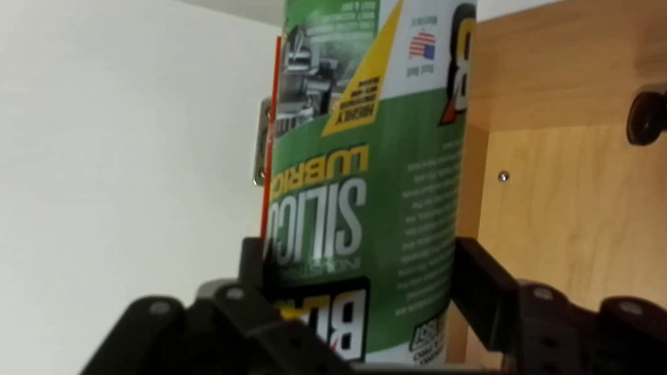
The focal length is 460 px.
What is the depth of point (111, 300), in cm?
31.7
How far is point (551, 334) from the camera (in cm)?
9.7
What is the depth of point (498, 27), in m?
0.270
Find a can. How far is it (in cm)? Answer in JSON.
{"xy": [377, 33], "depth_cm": 13.1}
